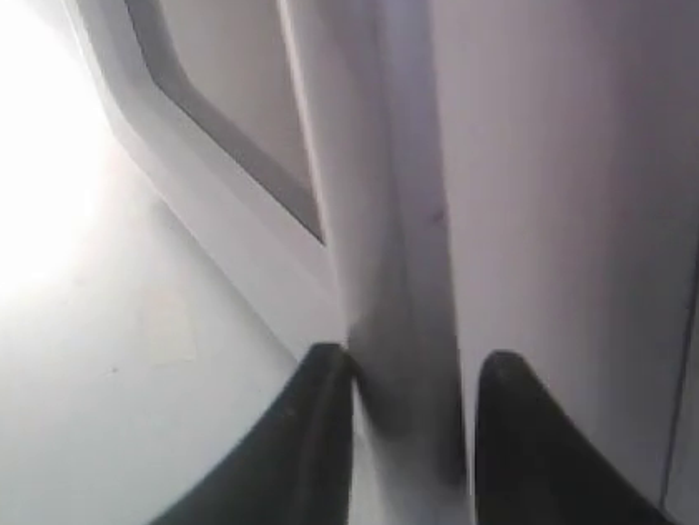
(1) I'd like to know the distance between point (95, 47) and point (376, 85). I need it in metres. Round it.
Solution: 0.29 m
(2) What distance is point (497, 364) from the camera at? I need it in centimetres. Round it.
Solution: 11 cm
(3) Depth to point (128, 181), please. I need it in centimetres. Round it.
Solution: 42 cm
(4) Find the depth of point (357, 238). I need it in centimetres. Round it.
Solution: 10 cm
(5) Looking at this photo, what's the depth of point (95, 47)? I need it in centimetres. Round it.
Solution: 34 cm
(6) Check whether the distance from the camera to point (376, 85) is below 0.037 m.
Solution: no
